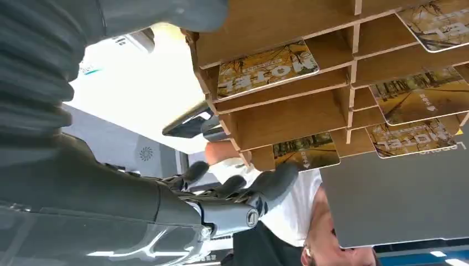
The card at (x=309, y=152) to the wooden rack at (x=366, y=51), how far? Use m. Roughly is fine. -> 0.09 m
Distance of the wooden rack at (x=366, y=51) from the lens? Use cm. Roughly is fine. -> Looks like 16 cm.
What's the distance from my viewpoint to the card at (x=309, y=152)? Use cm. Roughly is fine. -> Maybe 22 cm.
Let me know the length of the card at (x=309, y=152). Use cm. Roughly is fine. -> It's 5 cm long.
